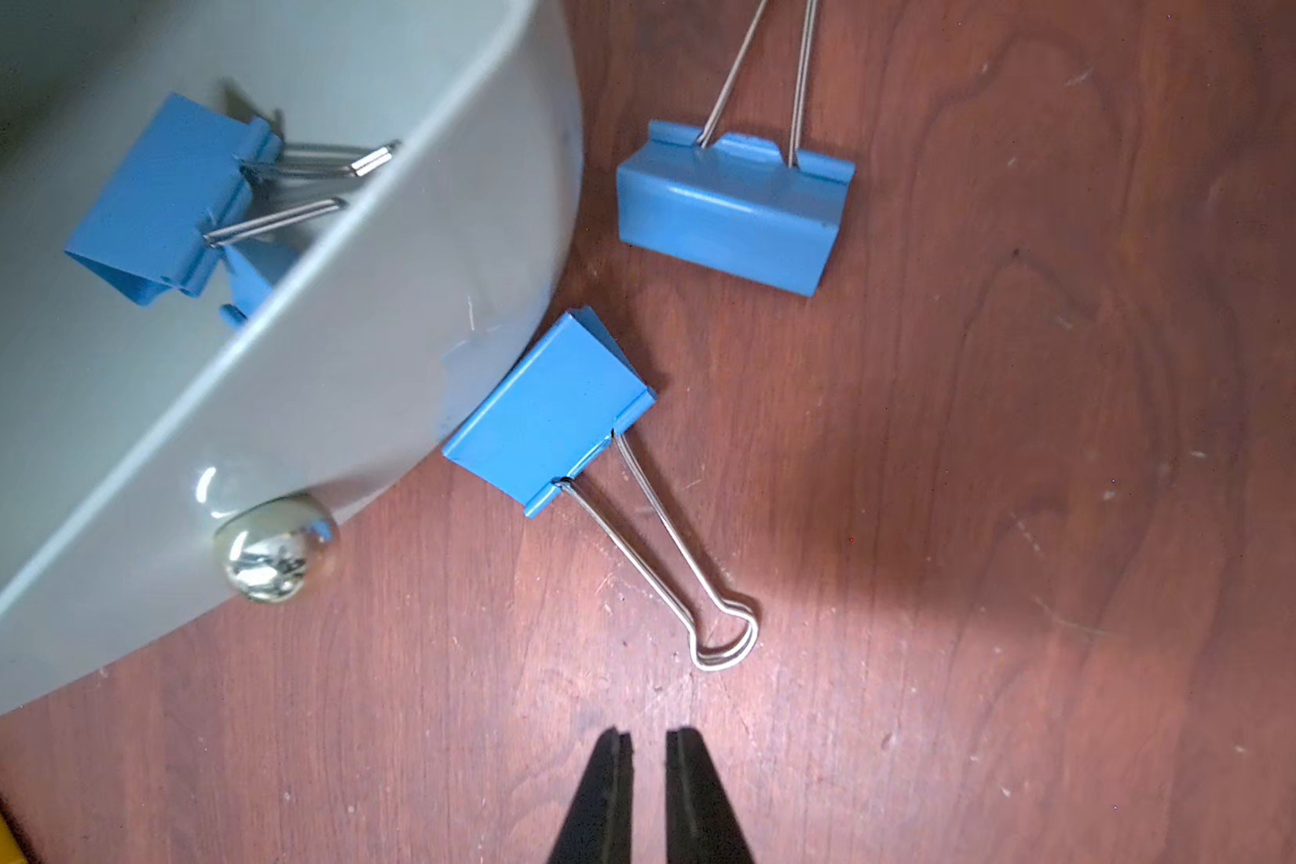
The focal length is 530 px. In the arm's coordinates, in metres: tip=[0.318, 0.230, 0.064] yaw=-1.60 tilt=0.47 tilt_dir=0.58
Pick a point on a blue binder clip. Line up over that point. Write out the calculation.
Blue binder clip: at (570, 397)
Where the gripper would land: (714, 642)
Gap right in the picture ≈ -0.036 m
Gap up in the picture ≈ 0.063 m
Picture right, in the arm's axes = (cos(yaw), sin(yaw)) = (cos(-1.60), sin(-1.60)) = (-0.029, -1.000)
Picture up, in the arm's axes = (-sin(yaw), cos(yaw)) = (1.000, -0.029)
Move = gap right × picture right + gap up × picture up = -0.036 × (-0.029, -1.000) + 0.063 × (1.000, -0.029) = (0.064, 0.034) m
Target = tip + move = (0.318, 0.230) + (0.064, 0.034) = (0.382, 0.264) m
Distance to move = √(0.064² + 0.034²) = 0.072 m
Lined up already (within 0.02 m)? 0.072 ≥ 0.02, so no
